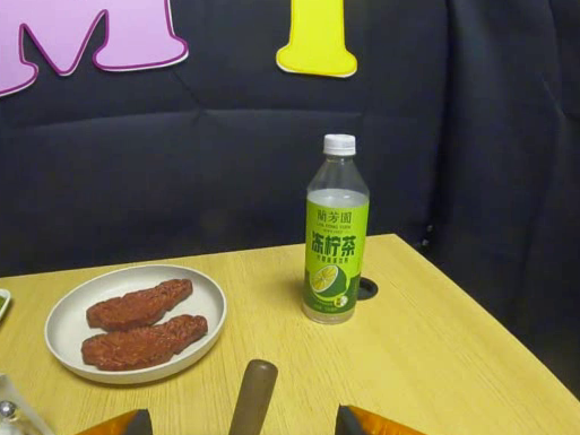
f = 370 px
> Estimate depth: the surface at (354, 305). Round it. Say it as you would aloud.
thirty-four centimetres
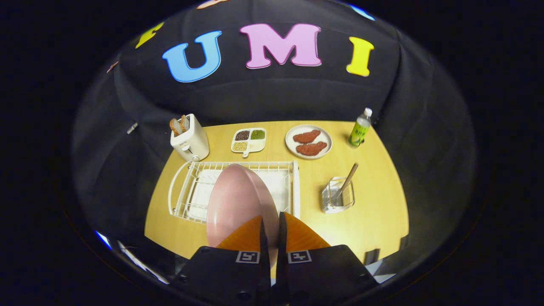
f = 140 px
> Estimate depth: the wooden-handled spoon @ (348, 179). Round it. Say it as you would aloud.
thirty-four centimetres
